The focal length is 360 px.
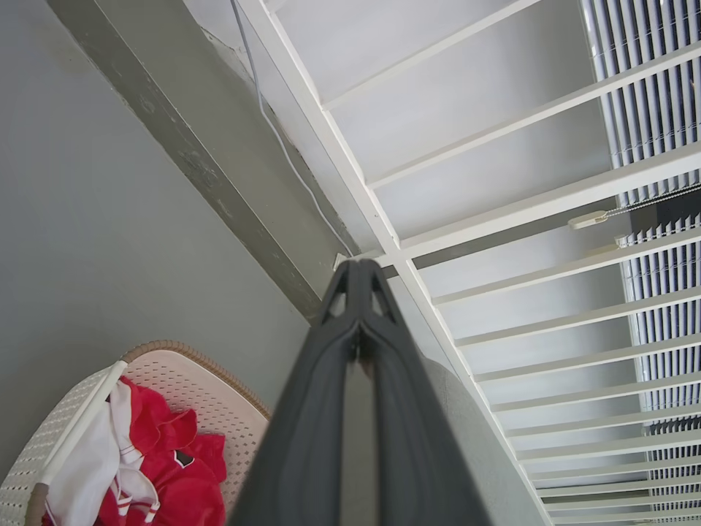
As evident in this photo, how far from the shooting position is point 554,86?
82.5 centimetres

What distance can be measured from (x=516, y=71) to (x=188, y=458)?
39.14 inches

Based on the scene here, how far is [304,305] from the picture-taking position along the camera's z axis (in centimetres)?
84.9

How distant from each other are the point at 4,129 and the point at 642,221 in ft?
3.940

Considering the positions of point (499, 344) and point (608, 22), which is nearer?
point (608, 22)

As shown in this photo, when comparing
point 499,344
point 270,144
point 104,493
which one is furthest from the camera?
point 499,344

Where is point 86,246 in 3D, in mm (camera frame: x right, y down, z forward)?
(-362, -22, 477)

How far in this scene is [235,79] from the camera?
0.781m

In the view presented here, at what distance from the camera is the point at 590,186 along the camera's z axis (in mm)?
719

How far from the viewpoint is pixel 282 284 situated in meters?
0.816

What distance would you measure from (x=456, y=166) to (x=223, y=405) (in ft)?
2.685

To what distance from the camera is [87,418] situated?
0.307m

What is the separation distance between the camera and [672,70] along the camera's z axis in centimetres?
62.0

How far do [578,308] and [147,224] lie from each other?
117.2cm

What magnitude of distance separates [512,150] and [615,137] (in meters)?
0.247

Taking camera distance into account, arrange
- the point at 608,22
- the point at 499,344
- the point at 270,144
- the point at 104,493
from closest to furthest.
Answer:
the point at 104,493 → the point at 608,22 → the point at 270,144 → the point at 499,344

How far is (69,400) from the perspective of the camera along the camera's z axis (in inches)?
14.09

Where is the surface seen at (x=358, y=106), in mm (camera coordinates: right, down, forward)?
(20, -406, 912)

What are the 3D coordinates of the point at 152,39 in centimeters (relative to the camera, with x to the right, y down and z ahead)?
(-34.2, -38.7, 58.7)

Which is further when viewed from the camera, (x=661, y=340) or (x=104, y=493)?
(x=661, y=340)

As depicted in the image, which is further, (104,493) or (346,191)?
(346,191)

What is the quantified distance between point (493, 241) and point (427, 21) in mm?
593

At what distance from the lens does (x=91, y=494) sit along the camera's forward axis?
1.152ft
